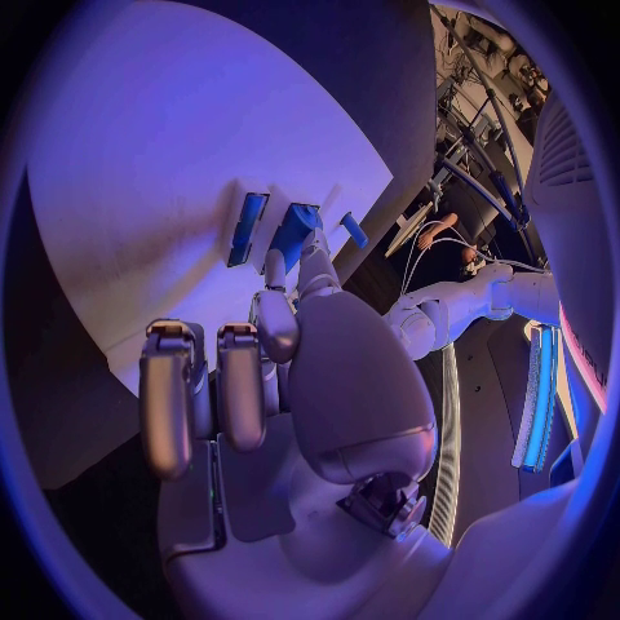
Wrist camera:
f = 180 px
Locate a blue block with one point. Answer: [293, 233]
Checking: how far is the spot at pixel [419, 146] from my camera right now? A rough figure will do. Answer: 23 centimeters.
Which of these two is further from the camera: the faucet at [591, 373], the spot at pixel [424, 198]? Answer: I don't see the faucet anywhere in the frame.
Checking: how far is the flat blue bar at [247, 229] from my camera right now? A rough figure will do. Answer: 11 centimeters.
